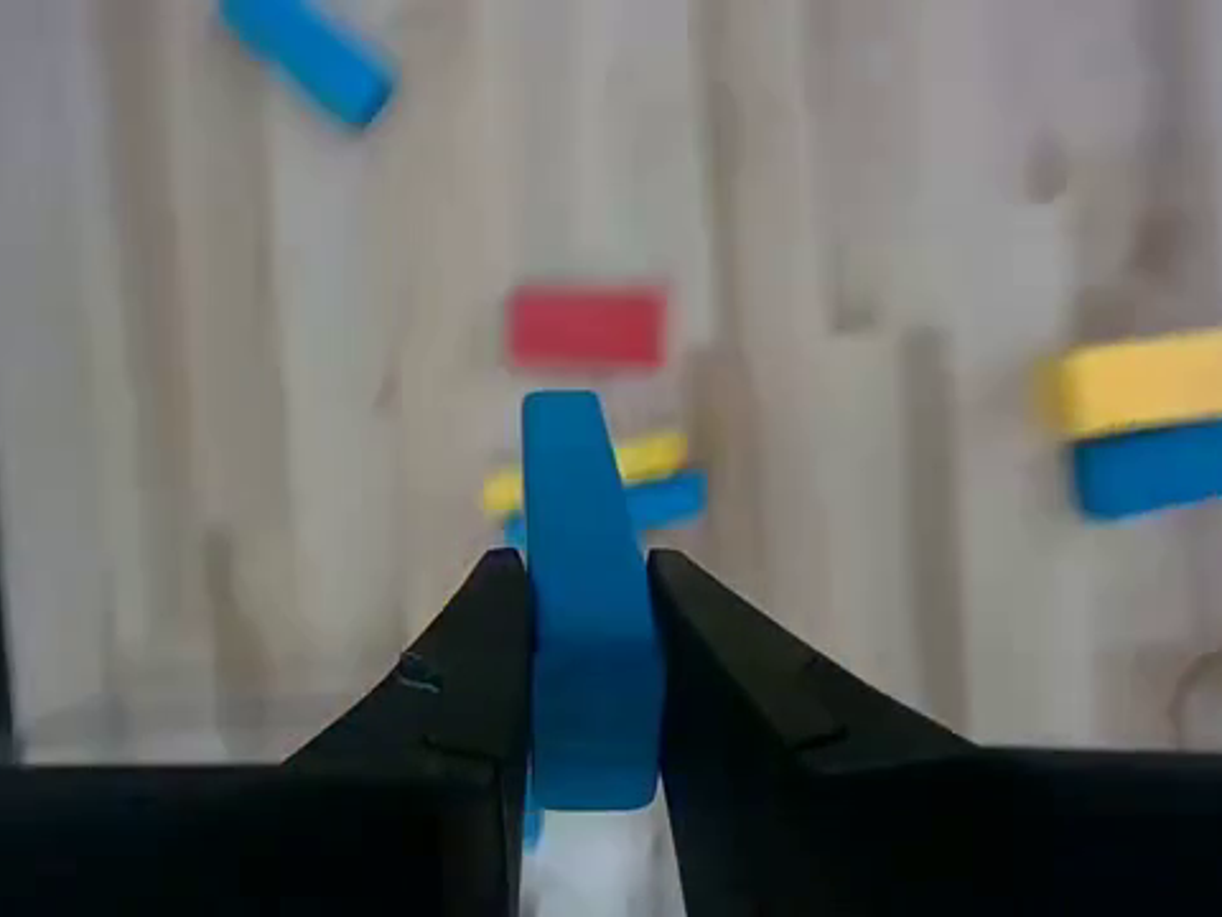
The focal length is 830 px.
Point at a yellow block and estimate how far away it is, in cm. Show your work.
Pixel: (1167, 380)
Edge pixels: (1152, 340), (1164, 423)
Apparent size = sqrt((1164 - 1152)**2 + (423 - 340)**2) = 84 px
Actual size ~ 2.9 cm
Depth = focal length * actual size / apparent size = 830 * 2.9 / 84 = 28.7 cm
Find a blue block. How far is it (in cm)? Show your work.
Pixel: (1154, 469)
Edge pixels: (1203, 424), (1220, 496)
Apparent size = sqrt((1220 - 1203)**2 + (496 - 424)**2) = 74 px
Actual size ~ 2.6 cm
Depth = focal length * actual size / apparent size = 830 * 2.6 / 74 = 29.2 cm
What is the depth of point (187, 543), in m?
0.358
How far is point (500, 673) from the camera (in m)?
0.072
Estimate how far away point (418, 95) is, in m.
0.338
